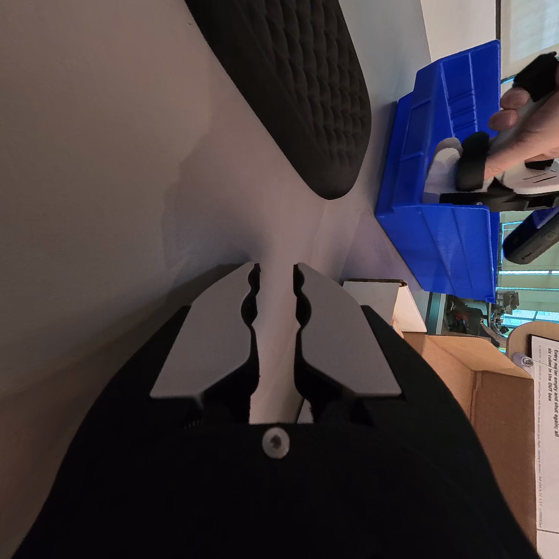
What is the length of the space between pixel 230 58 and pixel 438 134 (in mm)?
363

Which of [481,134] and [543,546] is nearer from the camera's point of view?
[481,134]

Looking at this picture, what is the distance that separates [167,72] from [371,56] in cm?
26.5

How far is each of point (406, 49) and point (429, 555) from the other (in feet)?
1.684

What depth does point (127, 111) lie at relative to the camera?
9.7 centimetres

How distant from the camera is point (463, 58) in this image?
26.9cm

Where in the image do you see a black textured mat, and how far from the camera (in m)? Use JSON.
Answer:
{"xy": [287, 90], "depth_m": 0.139}

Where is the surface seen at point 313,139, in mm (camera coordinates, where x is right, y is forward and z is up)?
(23, 159, 95)

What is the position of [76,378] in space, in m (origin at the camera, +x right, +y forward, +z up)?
(-0.076, 0.088, -0.037)

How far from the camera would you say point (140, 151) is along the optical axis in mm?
101

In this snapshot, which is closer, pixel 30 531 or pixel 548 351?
pixel 30 531

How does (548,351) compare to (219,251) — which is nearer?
(219,251)

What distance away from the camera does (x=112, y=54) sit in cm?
9.2

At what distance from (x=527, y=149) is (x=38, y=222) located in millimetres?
327

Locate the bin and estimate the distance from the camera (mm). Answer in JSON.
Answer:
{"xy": [438, 235], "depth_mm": 267}

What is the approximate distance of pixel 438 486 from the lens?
44 mm

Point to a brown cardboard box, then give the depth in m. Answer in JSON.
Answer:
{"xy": [484, 408], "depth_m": 0.265}

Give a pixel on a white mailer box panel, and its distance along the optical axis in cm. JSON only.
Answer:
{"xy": [370, 297], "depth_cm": 19.9}

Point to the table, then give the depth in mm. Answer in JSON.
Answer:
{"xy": [90, 151], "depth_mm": 89}

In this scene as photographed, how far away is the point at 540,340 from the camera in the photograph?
0.351m

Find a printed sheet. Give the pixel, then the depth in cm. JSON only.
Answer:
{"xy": [547, 423], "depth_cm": 31.5}

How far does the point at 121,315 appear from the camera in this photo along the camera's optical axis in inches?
3.85

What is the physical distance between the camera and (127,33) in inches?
3.77
